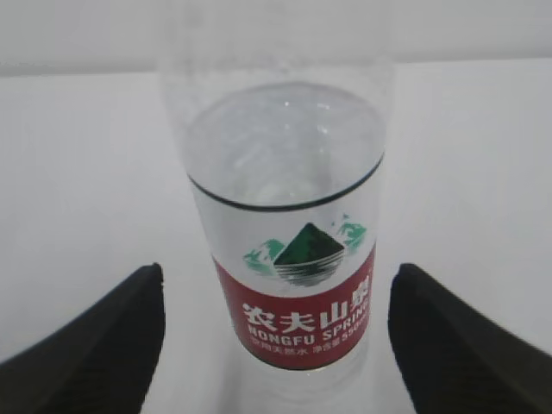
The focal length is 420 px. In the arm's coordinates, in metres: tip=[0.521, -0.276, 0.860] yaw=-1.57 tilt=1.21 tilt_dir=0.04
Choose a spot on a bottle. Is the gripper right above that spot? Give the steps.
Bottle: at (289, 250)
Where the gripper would land: (277, 301)
Error right in the picture ≈ 0.005 m
Error up in the picture ≈ 0.004 m
Picture right, in the arm's axes = (cos(yaw), sin(yaw)) = (cos(-1.57), sin(-1.57)) = (0.001, -1.000)
Picture up, in the arm's axes = (-sin(yaw), cos(yaw)) = (1.000, 0.001)
Move = error right × picture right + error up × picture up = 0.005 × (0.001, -1.000) + 0.004 × (1.000, 0.001) = (0.004, -0.005) m
Target = tip + move = (0.521, -0.276) + (0.004, -0.005) = (0.525, -0.281) m
Distance to move = √(0.004² + (-0.005)²) = 0.006 m
Lined up (within 0.02 m)? 0.006 < 0.02, so yes
